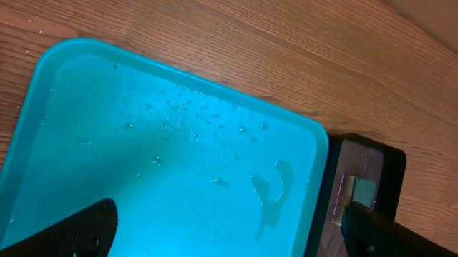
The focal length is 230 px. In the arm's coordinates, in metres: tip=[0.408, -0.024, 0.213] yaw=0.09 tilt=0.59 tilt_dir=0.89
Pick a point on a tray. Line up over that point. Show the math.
Tray: at (139, 135)
Where the gripper would land: (156, 148)
Gap right in the image ≈ -0.020 m
Gap up in the image ≈ 0.018 m
Image right, in the arm's axes = (cos(yaw), sin(yaw)) = (cos(0.09), sin(0.09)) = (0.996, 0.090)
Image up, in the arm's axes = (-sin(yaw), cos(yaw)) = (-0.090, 0.996)
Move = gap right × image right + gap up × image up = -0.020 × (0.996, 0.090) + 0.018 × (-0.090, 0.996) = (-0.022, 0.016) m
Goal = tip + move = (0.408, -0.024) + (-0.022, 0.016) = (0.386, -0.008) m
Distance to move = √((-0.022)² + 0.016²) = 0.027 m
Lined up already (within 0.02 m)? 0.027 ≥ 0.02, so no
